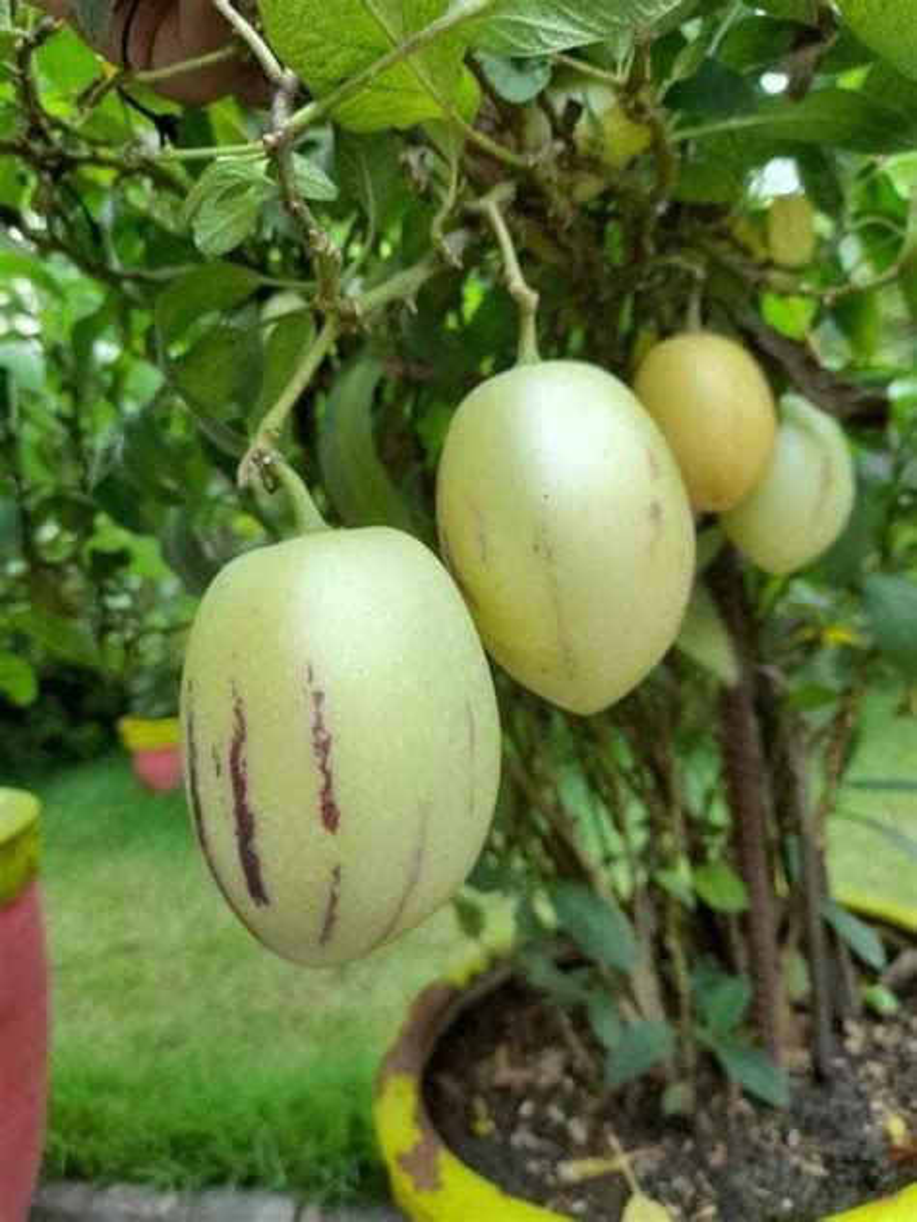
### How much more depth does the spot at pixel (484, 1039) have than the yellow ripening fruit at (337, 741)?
Approximately 47.0 cm.

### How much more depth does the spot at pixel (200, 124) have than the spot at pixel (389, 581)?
Approximately 21.5 cm.

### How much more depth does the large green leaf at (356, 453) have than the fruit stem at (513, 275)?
Approximately 10.3 cm.

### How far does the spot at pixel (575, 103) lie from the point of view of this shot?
Approximately 64.8 cm.

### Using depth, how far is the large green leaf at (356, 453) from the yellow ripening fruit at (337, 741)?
Approximately 18.9 cm.

